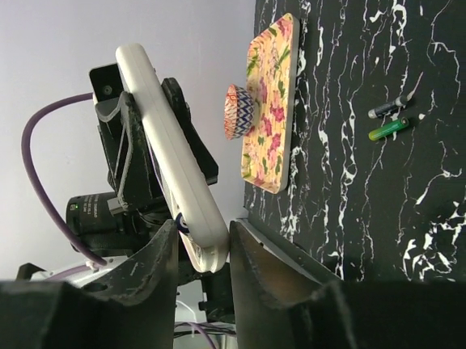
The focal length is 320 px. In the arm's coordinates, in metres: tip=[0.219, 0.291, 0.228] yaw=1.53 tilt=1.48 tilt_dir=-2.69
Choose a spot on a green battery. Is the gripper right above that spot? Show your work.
Green battery: at (402, 124)
Where the gripper would land: right of the image
Offset right in the image ≈ -0.090 m
Offset up in the image ≈ 0.105 m
Image right, in the arm's axes = (cos(yaw), sin(yaw)) = (cos(1.53), sin(1.53)) = (0.041, 0.999)
Image up, in the arm's axes = (-sin(yaw), cos(yaw)) = (-0.999, 0.041)
Move = offset right · image right + offset up · image up = -0.090 · (0.041, 0.999) + 0.105 · (-0.999, 0.041) = (-0.109, -0.086) m
Goal = tip + move = (0.219, 0.291) + (-0.109, -0.086) = (0.110, 0.205) m
Length of the move = √((-0.109)² + (-0.086)²) = 0.139 m
Lined up (within 0.02 m)? 0.139 ≥ 0.02, so no
